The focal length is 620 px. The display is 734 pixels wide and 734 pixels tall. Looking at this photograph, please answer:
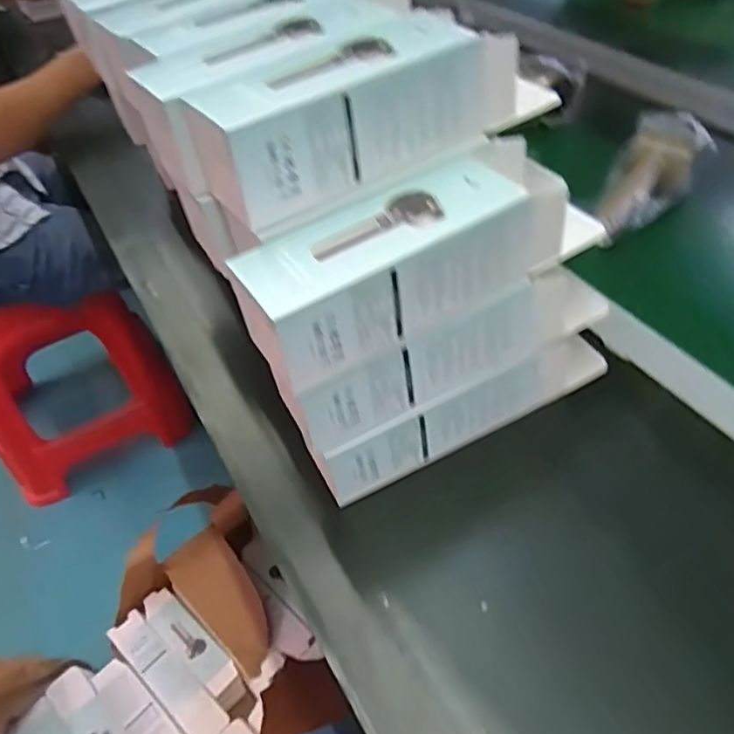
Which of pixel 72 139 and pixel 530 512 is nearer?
pixel 530 512

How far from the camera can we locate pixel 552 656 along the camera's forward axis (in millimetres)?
429

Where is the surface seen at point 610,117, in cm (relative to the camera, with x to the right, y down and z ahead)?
(41.9, -42.9, 107.4)

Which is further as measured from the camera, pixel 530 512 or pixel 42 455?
pixel 42 455

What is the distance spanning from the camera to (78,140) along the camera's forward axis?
2.874ft

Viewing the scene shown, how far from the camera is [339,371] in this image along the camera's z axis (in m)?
0.34

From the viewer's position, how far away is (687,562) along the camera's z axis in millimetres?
425

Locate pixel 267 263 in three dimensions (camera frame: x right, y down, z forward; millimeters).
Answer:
(-52, -54, 325)

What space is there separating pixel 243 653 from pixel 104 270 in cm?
67.8

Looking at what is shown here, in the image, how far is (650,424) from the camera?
43.8cm

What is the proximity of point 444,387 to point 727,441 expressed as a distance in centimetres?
20.0

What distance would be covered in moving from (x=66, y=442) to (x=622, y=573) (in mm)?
1163

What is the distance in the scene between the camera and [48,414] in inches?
57.83

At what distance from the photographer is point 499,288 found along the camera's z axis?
37.3cm

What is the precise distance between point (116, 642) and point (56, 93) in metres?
0.86

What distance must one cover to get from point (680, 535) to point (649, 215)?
0.31 meters

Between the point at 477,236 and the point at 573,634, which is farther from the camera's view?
the point at 573,634

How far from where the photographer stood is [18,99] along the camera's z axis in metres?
0.80

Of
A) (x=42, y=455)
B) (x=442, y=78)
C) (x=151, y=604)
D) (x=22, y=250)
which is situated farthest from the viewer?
(x=42, y=455)

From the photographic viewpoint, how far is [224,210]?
0.39 metres

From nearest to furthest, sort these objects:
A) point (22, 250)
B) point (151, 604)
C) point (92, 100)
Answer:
point (92, 100), point (22, 250), point (151, 604)

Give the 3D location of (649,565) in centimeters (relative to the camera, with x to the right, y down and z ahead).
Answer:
(19.7, 13.9, 43.1)

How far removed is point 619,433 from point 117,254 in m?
0.50
